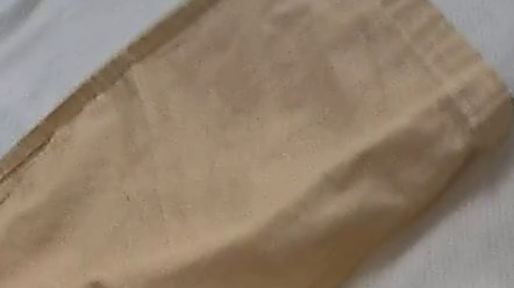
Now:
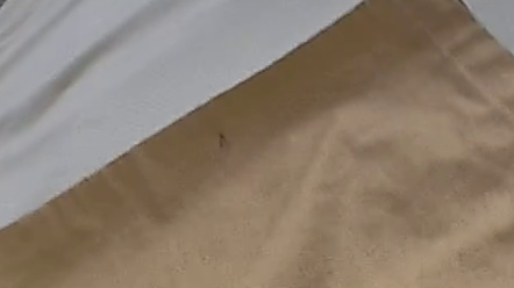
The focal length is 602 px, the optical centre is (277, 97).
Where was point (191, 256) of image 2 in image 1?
[169, 104]
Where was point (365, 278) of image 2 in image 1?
[283, 101]
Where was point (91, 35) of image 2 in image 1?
out of view
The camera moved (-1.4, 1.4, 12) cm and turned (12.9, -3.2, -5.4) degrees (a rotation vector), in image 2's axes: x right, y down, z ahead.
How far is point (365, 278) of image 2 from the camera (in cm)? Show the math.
Match in image 1: (283, 101)
Lens distortion: small
Corrected for the turn = (283, 101) rotated by (-12.9, 3.2, 5.4) degrees = (310, 241)
Parallax in x = 310 − 365 = -55 px
Pixels from centre = 310 − 277 = 33 px
Depth = (focal length × move right − pixels from centre × move ahead) ÷ parallax = (602 × (-1.4) − 33 × 12) ÷ (-55) = (-842.8 − 396) ÷ (-55) = -1238.8 ÷ (-55) = 22.5 cm
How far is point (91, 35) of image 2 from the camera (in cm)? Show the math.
Match in image 1: out of view, so can't triangulate
Depth ≈ 63.0 cm
